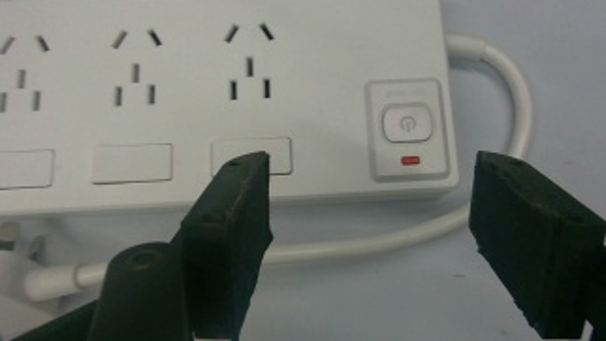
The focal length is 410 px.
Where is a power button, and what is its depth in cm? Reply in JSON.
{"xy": [405, 117], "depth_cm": 15.1}
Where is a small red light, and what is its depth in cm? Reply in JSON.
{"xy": [411, 161], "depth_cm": 14.8}
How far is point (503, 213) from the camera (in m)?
0.086
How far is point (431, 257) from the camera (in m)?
0.167
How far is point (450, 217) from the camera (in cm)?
16.2
